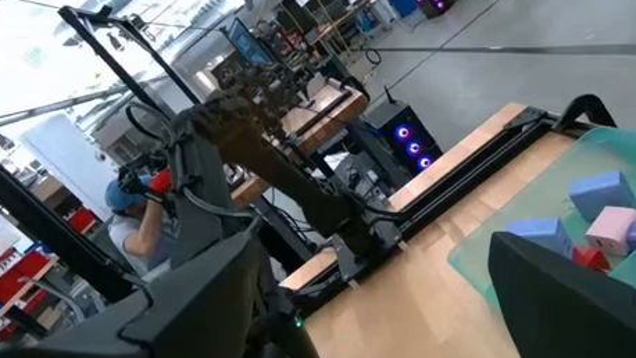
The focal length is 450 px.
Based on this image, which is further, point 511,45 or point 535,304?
point 511,45

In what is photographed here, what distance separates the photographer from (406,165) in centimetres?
258.5

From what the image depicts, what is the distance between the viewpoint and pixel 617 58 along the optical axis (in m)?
2.373

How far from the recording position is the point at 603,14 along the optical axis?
287.7cm

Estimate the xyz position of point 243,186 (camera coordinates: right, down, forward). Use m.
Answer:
(-0.326, 0.033, 2.016)

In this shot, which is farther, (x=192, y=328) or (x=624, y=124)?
(x=624, y=124)

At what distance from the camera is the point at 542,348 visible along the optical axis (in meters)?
0.084

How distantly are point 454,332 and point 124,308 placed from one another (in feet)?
1.718

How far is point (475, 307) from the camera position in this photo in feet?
1.762

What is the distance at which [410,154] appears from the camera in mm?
2587

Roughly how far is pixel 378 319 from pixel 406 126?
2.034m

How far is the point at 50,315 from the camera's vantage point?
4.208 meters

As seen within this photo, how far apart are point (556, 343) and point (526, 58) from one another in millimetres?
3501

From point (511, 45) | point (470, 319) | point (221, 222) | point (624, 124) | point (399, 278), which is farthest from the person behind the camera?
point (511, 45)

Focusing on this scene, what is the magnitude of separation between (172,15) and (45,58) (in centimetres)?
134.0

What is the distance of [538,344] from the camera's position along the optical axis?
3.36 inches

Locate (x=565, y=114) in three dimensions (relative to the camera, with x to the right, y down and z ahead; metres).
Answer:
(0.374, -0.098, 0.661)

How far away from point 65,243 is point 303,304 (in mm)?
392

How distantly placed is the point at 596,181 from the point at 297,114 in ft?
6.379

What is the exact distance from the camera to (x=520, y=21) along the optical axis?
12.390 ft

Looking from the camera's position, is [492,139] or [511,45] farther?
[511,45]

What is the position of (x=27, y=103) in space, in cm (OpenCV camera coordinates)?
(-277.5, -72.4, 439.1)

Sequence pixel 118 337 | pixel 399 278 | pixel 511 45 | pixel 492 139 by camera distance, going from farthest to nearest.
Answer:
1. pixel 511 45
2. pixel 492 139
3. pixel 399 278
4. pixel 118 337
